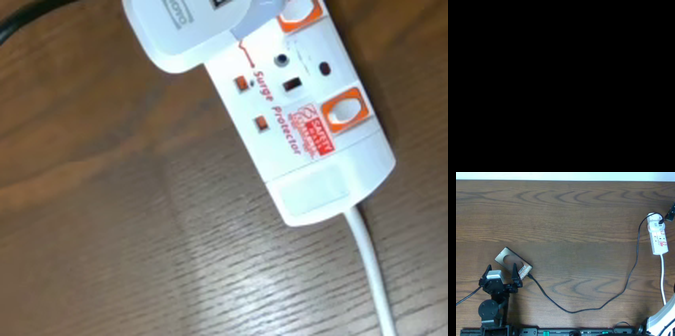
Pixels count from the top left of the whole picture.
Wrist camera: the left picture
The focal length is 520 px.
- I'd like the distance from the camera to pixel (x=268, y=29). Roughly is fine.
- around 24 cm
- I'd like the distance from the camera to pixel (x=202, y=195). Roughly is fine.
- around 30 cm
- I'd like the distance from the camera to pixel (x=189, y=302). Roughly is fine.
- around 33 cm
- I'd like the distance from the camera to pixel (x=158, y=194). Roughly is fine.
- around 31 cm
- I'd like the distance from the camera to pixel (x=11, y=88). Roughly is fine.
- around 30 cm
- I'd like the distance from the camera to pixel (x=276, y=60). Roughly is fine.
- around 25 cm
